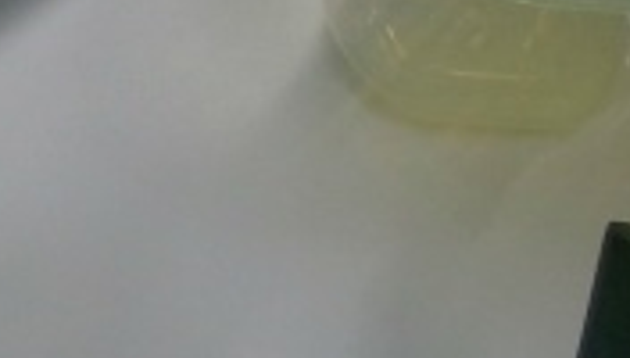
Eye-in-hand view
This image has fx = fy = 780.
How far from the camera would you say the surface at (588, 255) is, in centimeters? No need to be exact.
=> Approximately 17 cm
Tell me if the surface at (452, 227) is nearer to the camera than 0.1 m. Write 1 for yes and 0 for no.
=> 0
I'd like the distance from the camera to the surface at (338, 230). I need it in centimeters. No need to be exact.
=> Approximately 17 cm
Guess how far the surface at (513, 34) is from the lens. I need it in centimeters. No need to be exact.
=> Approximately 21 cm
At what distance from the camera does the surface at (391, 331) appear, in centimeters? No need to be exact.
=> Approximately 15 cm
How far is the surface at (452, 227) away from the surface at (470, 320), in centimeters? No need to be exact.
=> Approximately 2 cm
